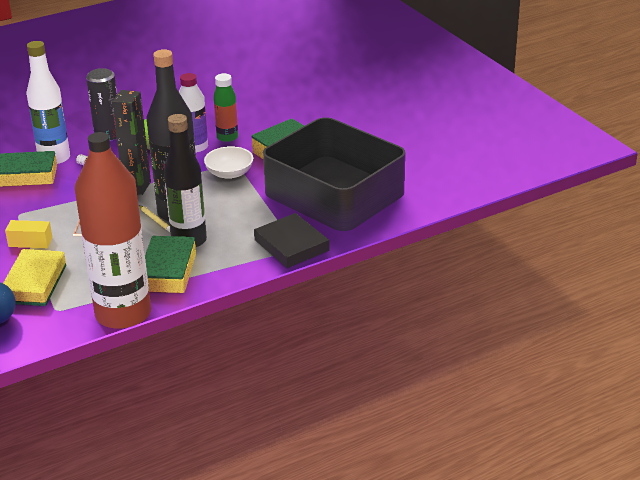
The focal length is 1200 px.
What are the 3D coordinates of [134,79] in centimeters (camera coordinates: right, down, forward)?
(-38.9, -33.6, 252.2)

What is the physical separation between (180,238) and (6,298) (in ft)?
0.99

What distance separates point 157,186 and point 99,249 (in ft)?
1.04

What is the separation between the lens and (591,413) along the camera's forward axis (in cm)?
257.0

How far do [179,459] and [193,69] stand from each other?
2.684 ft

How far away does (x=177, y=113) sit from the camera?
77.65 inches

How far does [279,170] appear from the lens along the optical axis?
2.08m

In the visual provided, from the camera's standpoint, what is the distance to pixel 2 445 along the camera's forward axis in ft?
8.28

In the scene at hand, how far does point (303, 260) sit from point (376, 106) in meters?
0.55

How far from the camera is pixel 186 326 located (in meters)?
2.84

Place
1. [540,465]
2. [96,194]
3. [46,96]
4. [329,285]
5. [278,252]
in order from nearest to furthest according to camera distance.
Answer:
1. [96,194]
2. [278,252]
3. [46,96]
4. [540,465]
5. [329,285]

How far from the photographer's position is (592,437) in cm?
251.0

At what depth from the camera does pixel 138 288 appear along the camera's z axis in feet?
5.96

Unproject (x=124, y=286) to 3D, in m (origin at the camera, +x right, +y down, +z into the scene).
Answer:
(-0.292, 0.069, 1.798)

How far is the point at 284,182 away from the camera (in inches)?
82.17

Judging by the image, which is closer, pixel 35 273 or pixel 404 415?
pixel 35 273

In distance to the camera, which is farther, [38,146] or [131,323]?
[38,146]
